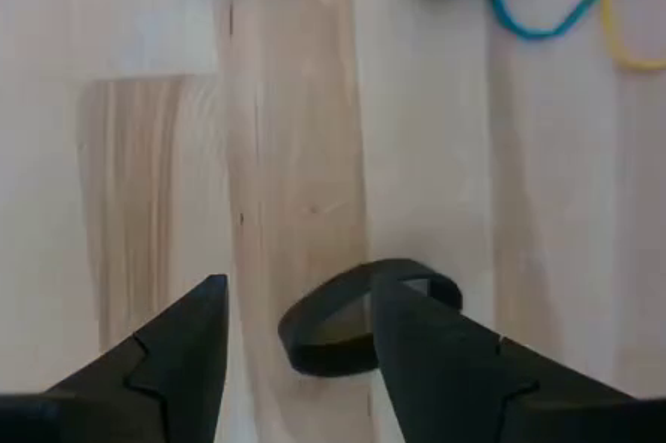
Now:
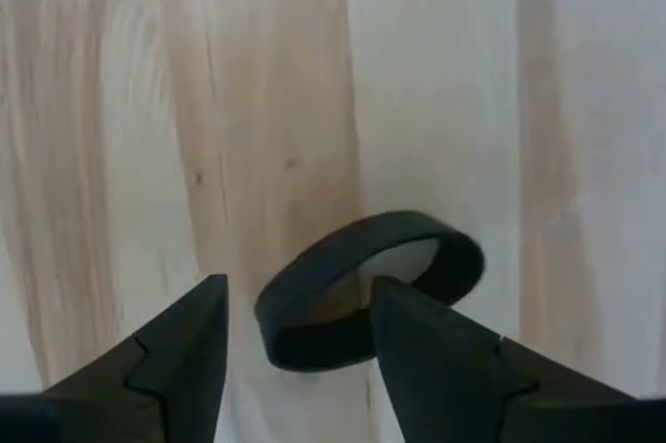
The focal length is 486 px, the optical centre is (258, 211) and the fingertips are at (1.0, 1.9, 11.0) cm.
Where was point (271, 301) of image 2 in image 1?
[293, 321]
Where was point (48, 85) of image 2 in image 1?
[135, 144]
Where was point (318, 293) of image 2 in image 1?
[331, 314]
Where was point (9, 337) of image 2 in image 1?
[83, 342]
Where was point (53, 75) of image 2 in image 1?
[139, 137]
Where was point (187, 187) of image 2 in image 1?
[232, 225]
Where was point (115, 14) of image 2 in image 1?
[188, 95]
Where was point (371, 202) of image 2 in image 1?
[374, 250]
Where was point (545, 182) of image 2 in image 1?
[513, 236]
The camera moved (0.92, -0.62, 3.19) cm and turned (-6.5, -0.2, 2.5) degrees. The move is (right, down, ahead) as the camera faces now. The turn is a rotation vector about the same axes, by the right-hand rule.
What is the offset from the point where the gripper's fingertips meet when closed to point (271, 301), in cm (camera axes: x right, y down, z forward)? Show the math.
In image 1: (293, 321)
Lens distortion: small
With the camera's turn undone = (293, 321) rotated by (6.5, 0.2, -2.5) degrees = (298, 263)
Disparity in y = 263 - 301 = -38 px
Pixels from centre = 263 - 211 = 52 px
Depth = (focal length × move down - pixels from centre × move ahead) / disparity = (486 × (-0.62) - 52 × 3.19) / (-38) = (-301.32 - 165.88) / (-38) = -467.2 / (-38) = 12.3 cm
Right of the camera = (x - centre x) × depth / focal length = (271 - 258) × 12.3 / 486 = 0.3 cm
Down from the camera = (y - centre y) × depth / focal length = (301 - 211) × 12.3 / 486 = 2.3 cm
Offset = (right, down, depth) - fingertips = (0.3, 2.3, 12.3) - (1.0, 1.9, 11.0) = (-0.7, 0.4, 1.3) cm
Between the fingers? maybe
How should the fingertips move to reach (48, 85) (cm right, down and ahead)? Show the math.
In image 1: (135, 144)
Lens distortion: small
With the camera's turn undone = (135, 144) rotated by (6.5, 0.2, -2.5) degrees = (130, 92)
Disparity in x = 130 - 48 = 82 px
Pixels from centre = 130 - 258 = -128 px
Depth = (focal length × move right - pixels from centre × move ahead) / disparity = (486 × 0.92 - (-128) × 3.19) / 82 = (447.12 - (-408.32)) / 82 = 855.44 / 82 = 10.4 cm
Right of the camera = (x - centre x) × depth / focal length = (48 - 258) × 10.4 / 486 = -4.5 cm
Down from the camera = (y - centre y) × depth / focal length = (85 - 211) × 10.4 / 486 = -2.7 cm
Offset = (right, down, depth) - fingertips = (-4.5, -2.7, 10.4) - (1.0, 1.9, 11.0) = (-5.5, -4.6, -0.6) cm
Between the fingers? no
